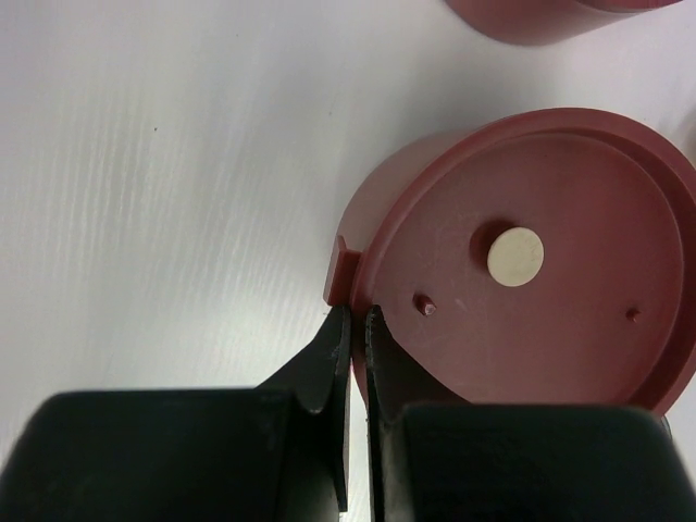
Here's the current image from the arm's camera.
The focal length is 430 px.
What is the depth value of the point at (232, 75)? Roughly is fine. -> About 20 cm.
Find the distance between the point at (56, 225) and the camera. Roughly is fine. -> About 20 cm.
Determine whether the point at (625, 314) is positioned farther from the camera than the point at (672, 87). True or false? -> False.
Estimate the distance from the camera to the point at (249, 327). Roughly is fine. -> About 23 cm.
